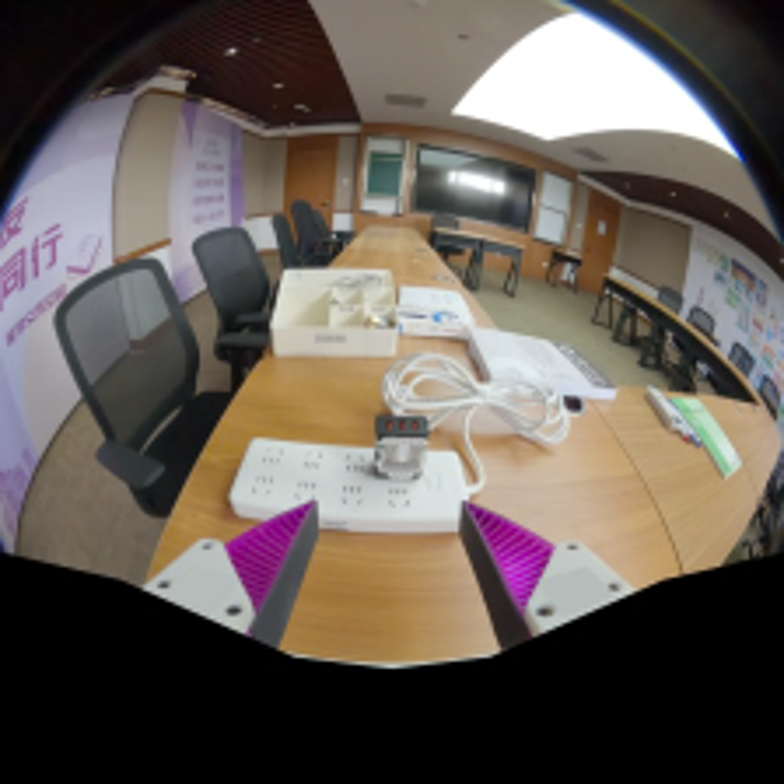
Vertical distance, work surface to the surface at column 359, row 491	1.1 inches.
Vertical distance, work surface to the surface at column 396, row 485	1.1 inches.
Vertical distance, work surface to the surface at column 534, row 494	0.0 inches.
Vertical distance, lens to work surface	9.9 inches.
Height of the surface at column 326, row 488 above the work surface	1.0 inches.
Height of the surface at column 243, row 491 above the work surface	1.1 inches.
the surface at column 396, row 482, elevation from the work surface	1.1 inches.
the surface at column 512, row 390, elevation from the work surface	2.0 inches.
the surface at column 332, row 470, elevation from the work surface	1.0 inches.
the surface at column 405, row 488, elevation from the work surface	1.1 inches.
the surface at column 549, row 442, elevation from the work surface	0.0 inches.
